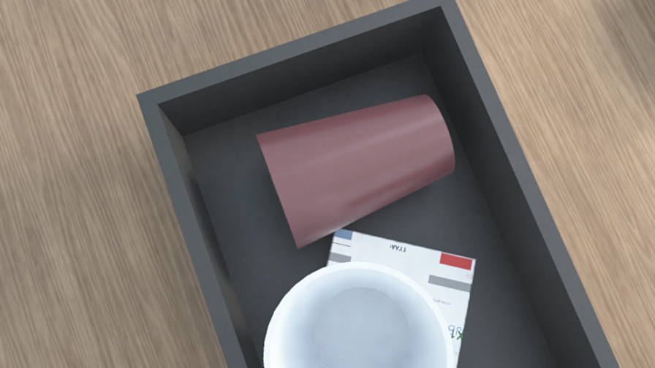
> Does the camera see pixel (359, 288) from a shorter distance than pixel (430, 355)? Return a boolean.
false
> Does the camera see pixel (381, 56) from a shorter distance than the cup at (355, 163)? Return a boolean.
false
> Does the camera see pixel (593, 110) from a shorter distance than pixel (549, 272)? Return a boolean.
false
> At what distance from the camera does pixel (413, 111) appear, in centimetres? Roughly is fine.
39
